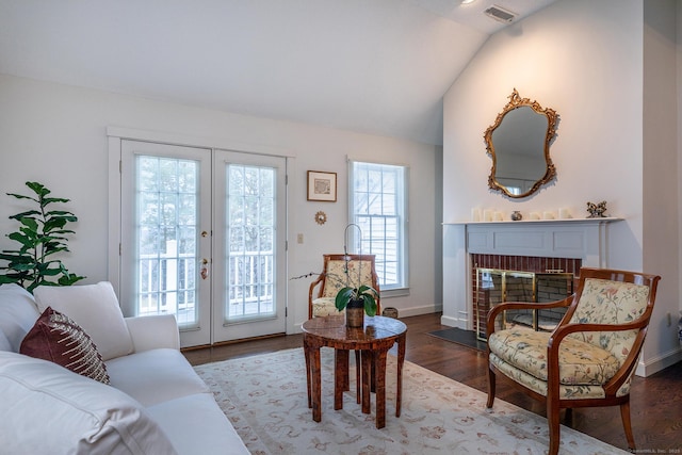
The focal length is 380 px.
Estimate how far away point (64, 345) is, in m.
1.38
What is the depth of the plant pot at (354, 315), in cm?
250.4
